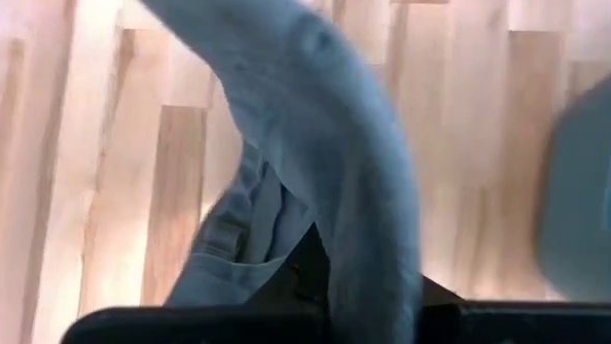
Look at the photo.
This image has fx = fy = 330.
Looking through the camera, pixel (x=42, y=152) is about 27.5 cm away.
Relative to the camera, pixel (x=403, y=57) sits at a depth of 25.4 cm.
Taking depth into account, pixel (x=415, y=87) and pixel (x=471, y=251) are 12.7 cm apart.
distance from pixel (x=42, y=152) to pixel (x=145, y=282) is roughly 14.1 cm
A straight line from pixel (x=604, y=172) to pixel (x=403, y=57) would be 15.9 cm long.
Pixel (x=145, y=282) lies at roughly 25.7 cm from the camera.
